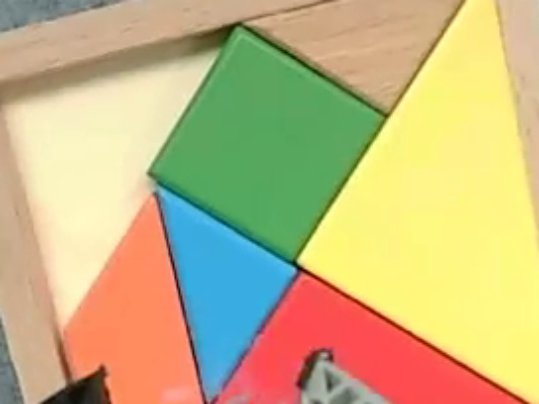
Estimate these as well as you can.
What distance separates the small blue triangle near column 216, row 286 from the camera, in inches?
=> 7.2 inches.
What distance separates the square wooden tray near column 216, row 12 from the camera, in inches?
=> 7.0 inches.
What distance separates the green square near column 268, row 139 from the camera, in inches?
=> 7.0 inches.
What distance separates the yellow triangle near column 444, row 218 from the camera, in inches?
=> 7.1 inches.
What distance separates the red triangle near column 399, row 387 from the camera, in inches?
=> 7.3 inches.
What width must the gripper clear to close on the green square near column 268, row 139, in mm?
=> 35 millimetres.
